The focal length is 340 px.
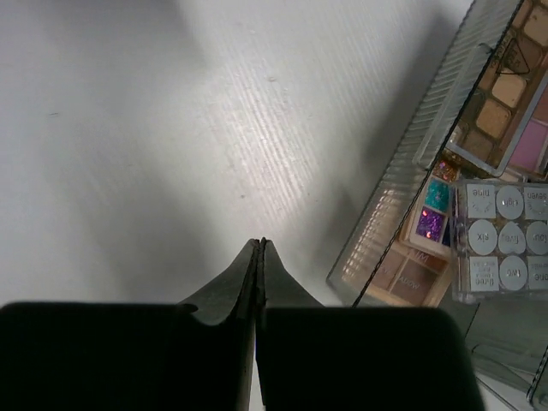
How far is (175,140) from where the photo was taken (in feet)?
0.78

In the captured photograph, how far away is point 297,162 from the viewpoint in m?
0.26

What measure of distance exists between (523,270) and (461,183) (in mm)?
63

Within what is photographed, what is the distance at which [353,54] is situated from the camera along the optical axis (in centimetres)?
25.4

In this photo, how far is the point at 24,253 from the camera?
228mm

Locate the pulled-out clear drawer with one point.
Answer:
(402,188)

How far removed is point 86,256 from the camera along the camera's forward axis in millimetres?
236

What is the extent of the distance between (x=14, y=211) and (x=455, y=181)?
28.6 centimetres

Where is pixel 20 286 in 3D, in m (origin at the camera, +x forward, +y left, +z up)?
(0.230, 0.176, -0.053)

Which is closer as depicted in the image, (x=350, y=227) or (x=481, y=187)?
(x=481, y=187)

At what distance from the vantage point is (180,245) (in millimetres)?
247

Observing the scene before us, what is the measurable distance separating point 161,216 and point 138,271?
44mm

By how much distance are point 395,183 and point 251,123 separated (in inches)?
4.37

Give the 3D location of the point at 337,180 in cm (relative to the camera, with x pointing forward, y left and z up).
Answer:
(26.4, -5.0, 2.4)

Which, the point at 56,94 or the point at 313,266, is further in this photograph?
the point at 313,266

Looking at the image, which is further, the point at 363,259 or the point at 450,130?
the point at 363,259

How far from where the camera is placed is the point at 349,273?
0.20 metres

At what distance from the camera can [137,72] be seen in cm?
22.7
